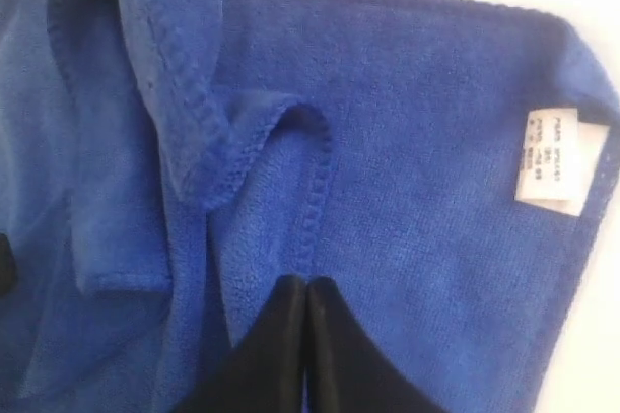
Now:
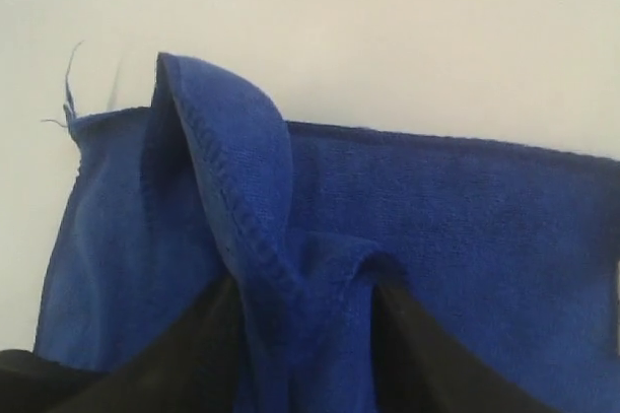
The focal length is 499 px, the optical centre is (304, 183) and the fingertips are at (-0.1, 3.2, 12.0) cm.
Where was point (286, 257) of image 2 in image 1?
[212, 99]
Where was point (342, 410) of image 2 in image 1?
[257, 252]
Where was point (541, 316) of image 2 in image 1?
[451, 165]
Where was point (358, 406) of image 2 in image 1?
[273, 250]
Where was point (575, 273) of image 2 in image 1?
[489, 124]
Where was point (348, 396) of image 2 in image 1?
[265, 243]
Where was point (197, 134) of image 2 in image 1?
out of view
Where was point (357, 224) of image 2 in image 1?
[285, 82]
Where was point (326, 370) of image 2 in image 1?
[245, 219]
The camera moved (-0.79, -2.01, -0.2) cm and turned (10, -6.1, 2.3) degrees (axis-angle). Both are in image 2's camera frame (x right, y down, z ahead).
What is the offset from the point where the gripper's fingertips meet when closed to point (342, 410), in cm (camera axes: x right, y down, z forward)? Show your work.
In image 1: (257, 252)
Lens distortion: small
Without the rotation = (257, 252) rotated by (-10, 6.1, -2.3) degrees = (314, 344)
Parallax in y = 344 − 410 = -66 px
Pixels from centre = 344 − 183 = 161 px
Depth = (focal length × move down − pixels from centre × move ahead) ÷ parallax = (499 × (-2.01) − 161 × (-0.2)) ÷ (-66) = (-1002.99 − (-32.2)) ÷ (-66) = -970.79 ÷ (-66) = 14.7 cm
Right of the camera = (x − centre x) × depth ÷ focal length = (342 − 304) × 14.7 ÷ 499 = 1.1 cm
Down from the camera = (y − centre y) × depth ÷ focal length = (410 − 183) × 14.7 ÷ 499 = 6.7 cm
From the fingertips = (right, down, depth) − fingertips = (1.1, 6.7, 14.7) − (-0.1, 3.2, 12.0) = (1.2, 3.5, 2.7) cm
Would closing now pinch that exact spot? no
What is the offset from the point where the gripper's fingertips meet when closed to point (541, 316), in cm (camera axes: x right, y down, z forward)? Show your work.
In image 1: (451, 165)
Lens distortion: small
Without the rotation = (451, 165) rotated by (-10, 6.1, -2.3) degrees = (513, 246)
Parallax in y = 246 − 316 = -70 px
Pixels from centre = 246 − 183 = 63 px
Depth = (focal length × move down − pixels from centre × move ahead) ÷ parallax = (499 × (-2.01) − 63 × (-0.2)) ÷ (-70) = (-1002.99 − (-12.6)) ÷ (-70) = -990.39 ÷ (-70) = 14.1 cm
Right of the camera = (x − centre x) × depth ÷ focal length = (541 − 304) × 14.1 ÷ 499 = 6.7 cm
Down from the camera = (y − centre y) × depth ÷ focal length = (316 − 183) × 14.1 ÷ 499 = 3.8 cm
From the fingertips = (right, down, depth) − fingertips = (6.7, 3.8, 14.1) − (-0.1, 3.2, 12.0) = (6.8, 0.6, 2.1) cm
Would closing now pinch that exact spot? no
